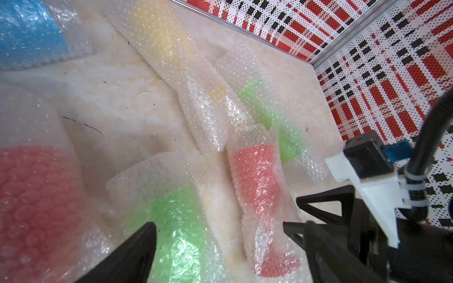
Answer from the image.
sideways alignment to the green goblet @ (171, 215): 5.8 centimeters to the left.
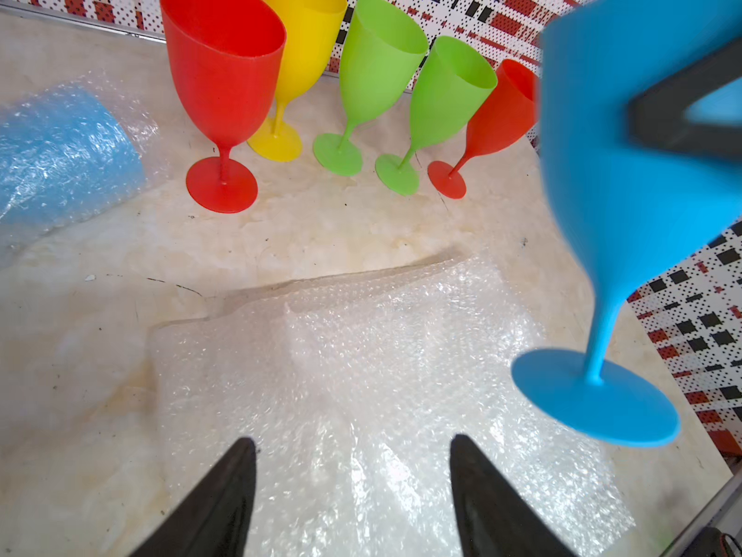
sideways alignment to the wrapped goblet @ (31, 154): 22.0 centimeters to the left.
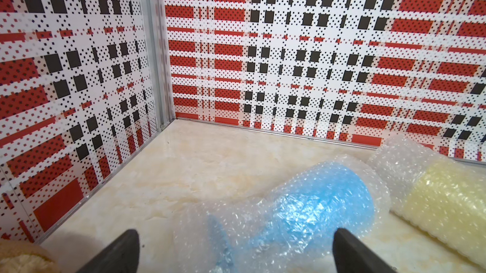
sideways alignment to the bubble-wrapped blue goblet @ (316, 209): 8.3 centimeters to the right.
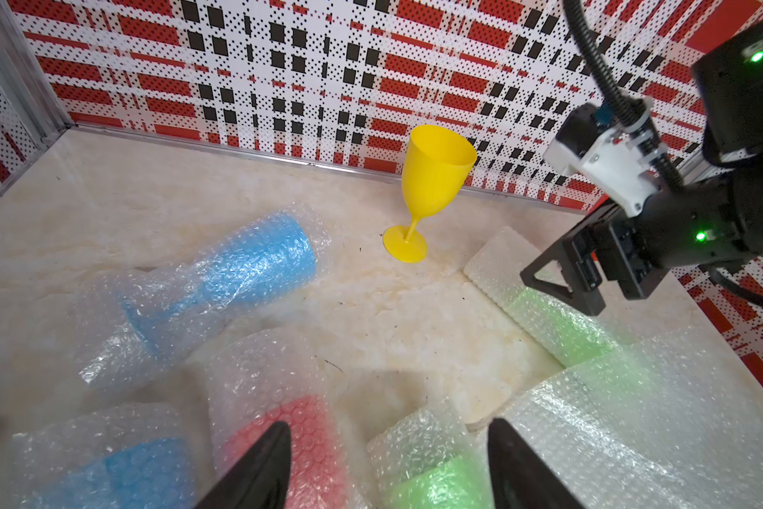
sideways alignment to the wrapped blue goblet @ (233, 273): 15.2 centimeters to the left.
